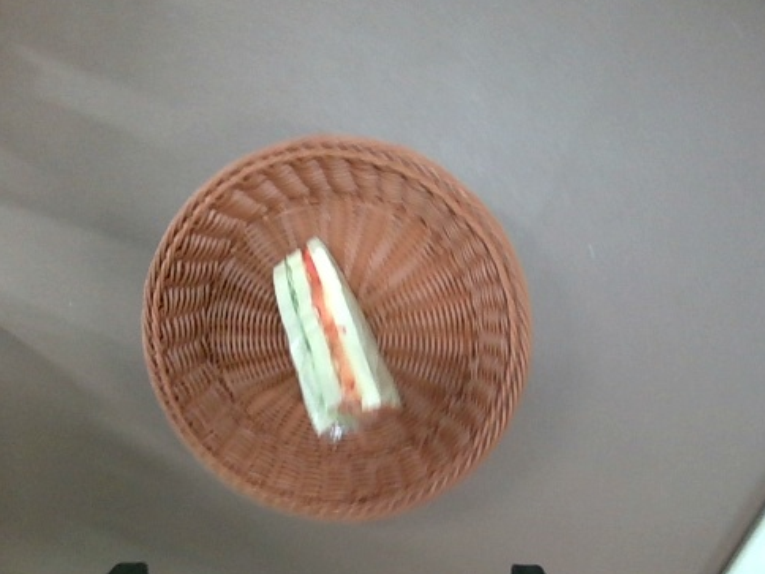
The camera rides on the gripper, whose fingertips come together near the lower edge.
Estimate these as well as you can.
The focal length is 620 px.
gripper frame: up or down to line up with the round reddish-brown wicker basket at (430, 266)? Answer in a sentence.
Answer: The gripper should go up.
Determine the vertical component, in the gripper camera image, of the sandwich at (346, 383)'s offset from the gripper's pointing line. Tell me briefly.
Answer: Roughly 0.8 centimetres up.
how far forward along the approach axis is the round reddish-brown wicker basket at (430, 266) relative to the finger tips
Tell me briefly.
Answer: 33.5 centimetres.
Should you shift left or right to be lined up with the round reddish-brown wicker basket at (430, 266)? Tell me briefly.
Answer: Right for the round reddish-brown wicker basket at (430, 266).
